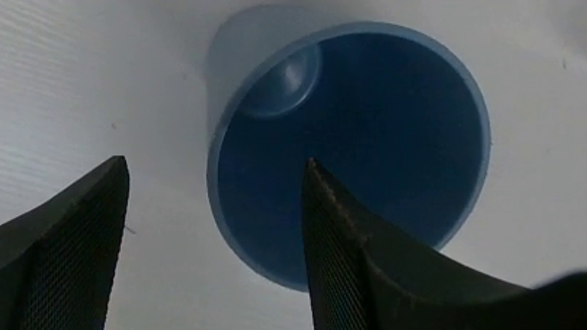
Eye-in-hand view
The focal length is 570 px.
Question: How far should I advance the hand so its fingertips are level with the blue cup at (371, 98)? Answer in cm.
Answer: 7.8 cm or so.

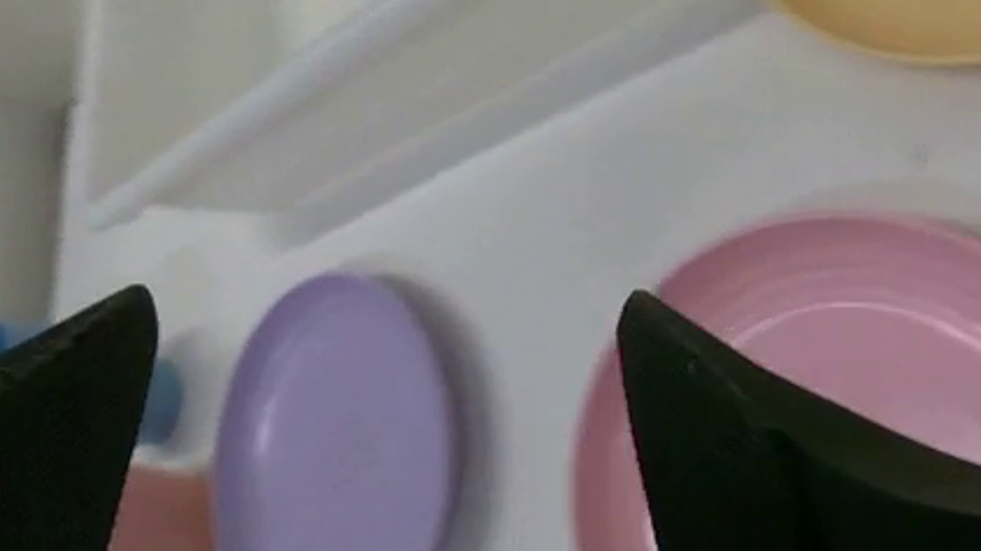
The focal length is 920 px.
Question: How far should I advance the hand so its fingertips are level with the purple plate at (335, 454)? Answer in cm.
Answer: 13.4 cm or so.

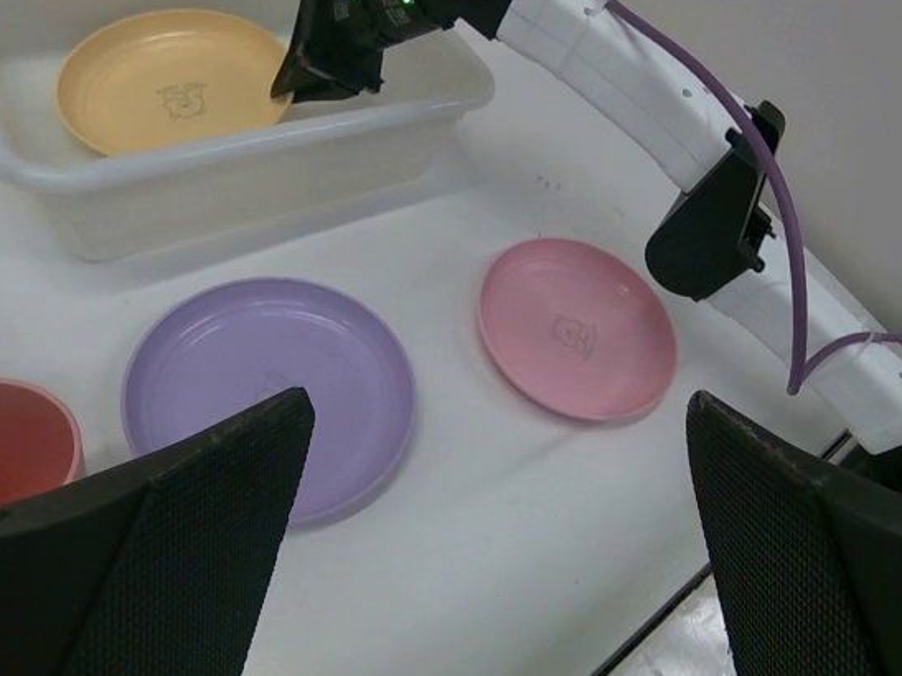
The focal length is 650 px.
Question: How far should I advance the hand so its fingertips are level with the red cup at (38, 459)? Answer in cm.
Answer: 8.0 cm or so.

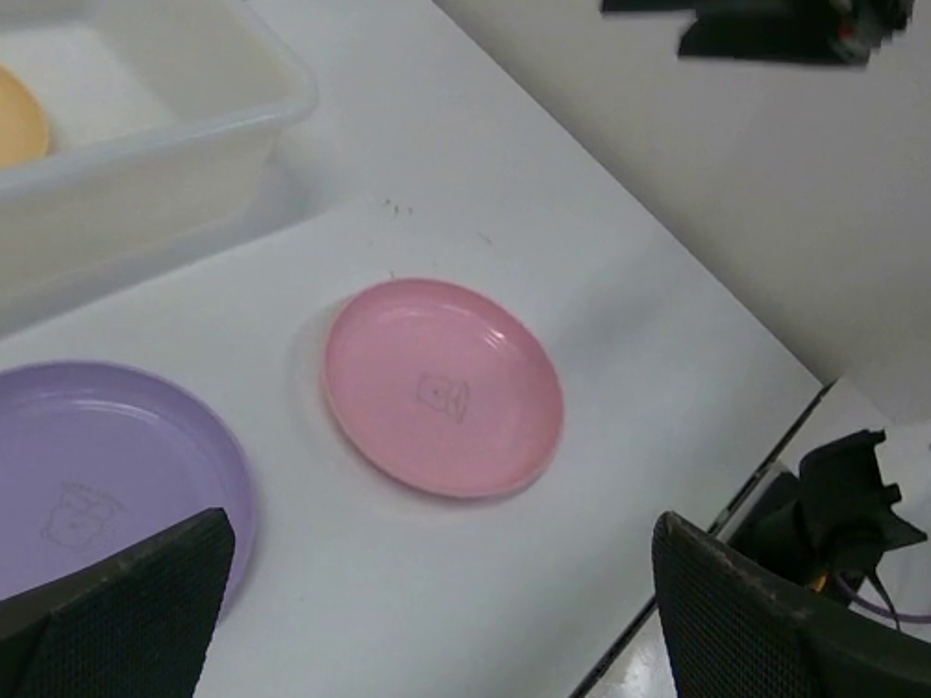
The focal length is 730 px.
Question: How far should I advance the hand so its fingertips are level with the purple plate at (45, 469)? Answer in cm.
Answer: 17.9 cm or so.

